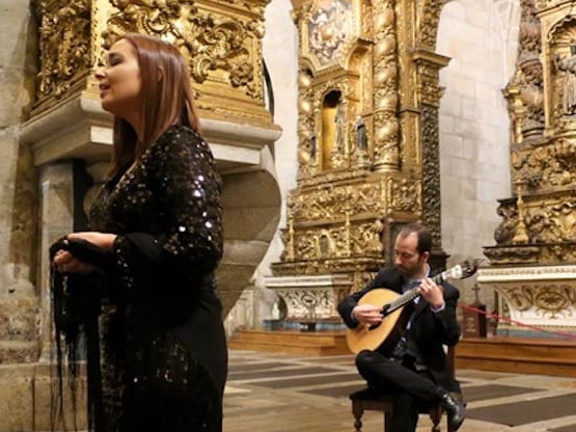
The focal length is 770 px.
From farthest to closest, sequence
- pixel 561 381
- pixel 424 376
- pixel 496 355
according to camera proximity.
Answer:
pixel 496 355 > pixel 561 381 > pixel 424 376

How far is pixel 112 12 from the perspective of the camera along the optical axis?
14.3 ft

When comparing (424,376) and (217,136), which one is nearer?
(424,376)

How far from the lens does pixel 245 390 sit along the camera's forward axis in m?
6.93

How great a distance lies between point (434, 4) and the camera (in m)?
14.8

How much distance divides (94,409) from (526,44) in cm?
1060

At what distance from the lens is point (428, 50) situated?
576 inches

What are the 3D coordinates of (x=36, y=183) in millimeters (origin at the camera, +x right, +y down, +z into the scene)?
(-1570, -203, 4909)

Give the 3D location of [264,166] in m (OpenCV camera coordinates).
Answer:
(-0.14, -0.30, 4.71)

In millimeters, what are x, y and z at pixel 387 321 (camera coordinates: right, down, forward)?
(420, 444, 3216)

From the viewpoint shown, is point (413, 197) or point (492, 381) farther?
point (413, 197)

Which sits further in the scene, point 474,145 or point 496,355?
point 474,145

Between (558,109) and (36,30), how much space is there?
25.2 ft

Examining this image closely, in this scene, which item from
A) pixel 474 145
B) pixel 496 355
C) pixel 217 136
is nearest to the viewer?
pixel 217 136

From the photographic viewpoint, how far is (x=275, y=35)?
16052mm

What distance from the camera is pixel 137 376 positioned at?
1758 mm

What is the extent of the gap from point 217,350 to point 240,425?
11.2 ft

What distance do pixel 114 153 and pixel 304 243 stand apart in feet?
43.2

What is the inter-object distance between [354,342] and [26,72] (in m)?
2.88

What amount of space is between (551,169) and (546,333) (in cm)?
228

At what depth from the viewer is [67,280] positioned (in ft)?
6.81

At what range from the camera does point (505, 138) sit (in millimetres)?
18254

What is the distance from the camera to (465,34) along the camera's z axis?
1773cm
